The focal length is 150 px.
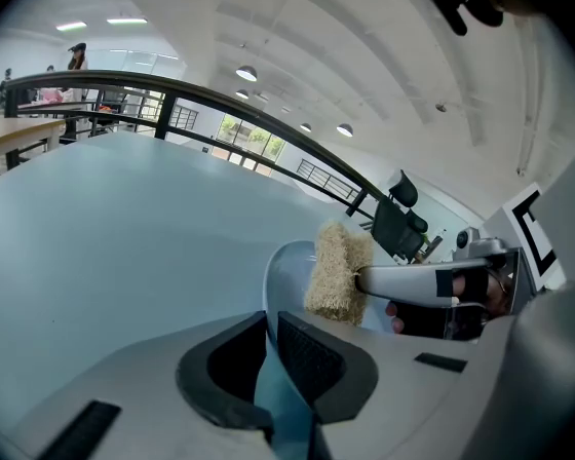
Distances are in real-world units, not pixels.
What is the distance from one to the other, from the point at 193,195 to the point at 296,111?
7.349 m

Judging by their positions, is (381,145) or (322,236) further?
(381,145)

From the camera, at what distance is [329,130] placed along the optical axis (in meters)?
5.856

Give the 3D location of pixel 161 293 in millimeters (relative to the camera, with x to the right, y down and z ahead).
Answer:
(-102, 51, 98)

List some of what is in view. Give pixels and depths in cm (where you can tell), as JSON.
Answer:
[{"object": "plate", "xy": [286, 271]}, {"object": "sponge", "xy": [338, 271], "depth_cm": 11.9}]

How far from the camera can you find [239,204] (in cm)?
30.6

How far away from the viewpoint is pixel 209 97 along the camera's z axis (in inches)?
21.28

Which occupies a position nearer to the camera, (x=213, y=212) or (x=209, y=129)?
(x=213, y=212)

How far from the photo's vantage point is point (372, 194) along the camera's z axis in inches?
47.91

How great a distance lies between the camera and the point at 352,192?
5.020 metres

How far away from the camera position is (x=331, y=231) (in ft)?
0.448

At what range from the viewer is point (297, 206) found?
0.499 meters

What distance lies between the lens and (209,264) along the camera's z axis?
0.495ft

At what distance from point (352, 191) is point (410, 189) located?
444.9 cm

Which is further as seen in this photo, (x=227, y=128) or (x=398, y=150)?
(x=227, y=128)

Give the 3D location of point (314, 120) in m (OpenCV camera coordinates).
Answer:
(1.222, -4.741, 5.918)

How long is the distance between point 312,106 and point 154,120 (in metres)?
6.638

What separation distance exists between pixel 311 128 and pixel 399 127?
3949mm
